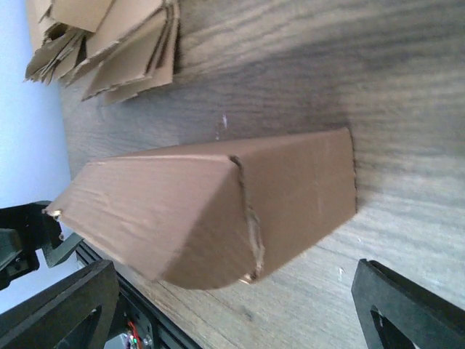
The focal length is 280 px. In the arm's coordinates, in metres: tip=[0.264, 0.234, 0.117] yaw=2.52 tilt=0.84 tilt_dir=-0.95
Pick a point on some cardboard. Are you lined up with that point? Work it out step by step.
Cardboard: pixel (212, 214)
Where the gripper would land if lowered straight down: (268, 259)
Error right in the image ≈ -0.008 m
Error up in the image ≈ 0.020 m
Image right, in the arm's axes = (cos(yaw), sin(yaw)) = (cos(2.52), sin(2.52)) = (-0.813, 0.582)
Image up, in the arm's axes = (-sin(yaw), cos(yaw)) = (-0.582, -0.813)
Move = error right × image right + error up × image up = -0.008 × (-0.813, 0.582) + 0.020 × (-0.582, -0.813) = (-0.005, -0.021) m
Target = tip + move = (0.264, 0.234) + (-0.005, -0.021) = (0.259, 0.213) m
Length of the move = √((-0.005)² + (-0.021)²) = 0.022 m
Lined up (within 0.02 m)? 0.022 ≥ 0.02, so no
